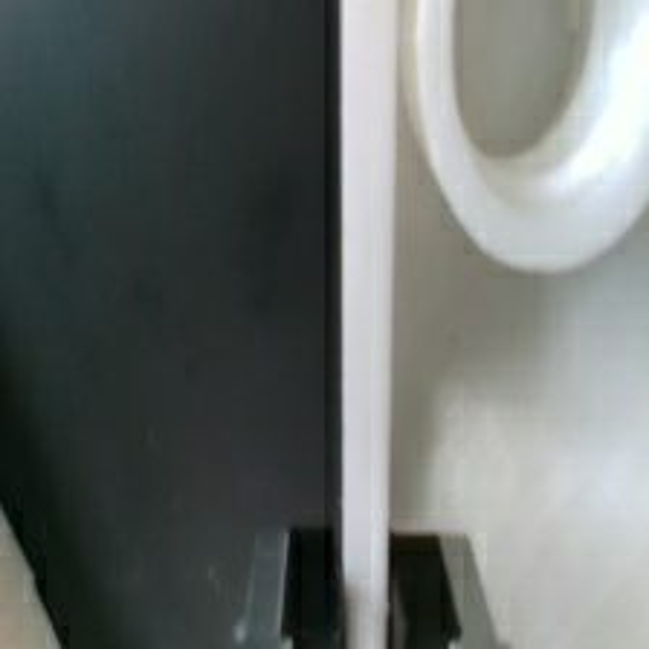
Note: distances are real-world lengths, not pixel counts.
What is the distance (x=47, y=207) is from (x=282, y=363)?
6.3 cm

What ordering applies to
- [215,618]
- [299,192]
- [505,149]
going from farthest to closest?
[215,618] → [299,192] → [505,149]

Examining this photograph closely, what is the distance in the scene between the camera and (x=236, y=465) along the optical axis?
0.123 meters

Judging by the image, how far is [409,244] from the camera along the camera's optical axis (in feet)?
0.269

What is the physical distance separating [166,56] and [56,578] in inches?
3.79

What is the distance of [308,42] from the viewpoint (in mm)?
100

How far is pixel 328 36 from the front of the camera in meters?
0.100

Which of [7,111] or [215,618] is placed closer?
[7,111]

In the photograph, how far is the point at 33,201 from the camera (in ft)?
0.381

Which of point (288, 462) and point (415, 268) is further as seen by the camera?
point (288, 462)

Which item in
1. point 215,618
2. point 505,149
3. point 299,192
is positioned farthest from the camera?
point 215,618

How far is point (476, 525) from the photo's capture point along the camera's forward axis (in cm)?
9.1

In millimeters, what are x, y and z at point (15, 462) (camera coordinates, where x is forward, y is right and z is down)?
(132, -90, 23)

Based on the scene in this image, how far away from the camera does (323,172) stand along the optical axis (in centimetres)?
10.5

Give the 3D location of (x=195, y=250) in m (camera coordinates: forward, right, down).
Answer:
(0.113, -0.033, -0.010)

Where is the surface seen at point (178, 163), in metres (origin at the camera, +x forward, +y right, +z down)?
(0.109, -0.036, -0.021)

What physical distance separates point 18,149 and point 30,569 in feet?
0.239

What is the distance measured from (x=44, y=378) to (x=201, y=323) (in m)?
0.047

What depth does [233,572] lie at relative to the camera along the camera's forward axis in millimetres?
129

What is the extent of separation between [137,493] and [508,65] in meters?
0.111

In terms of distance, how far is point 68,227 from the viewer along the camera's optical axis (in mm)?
116

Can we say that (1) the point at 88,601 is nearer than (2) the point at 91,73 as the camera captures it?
No

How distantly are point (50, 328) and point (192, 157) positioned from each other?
50mm
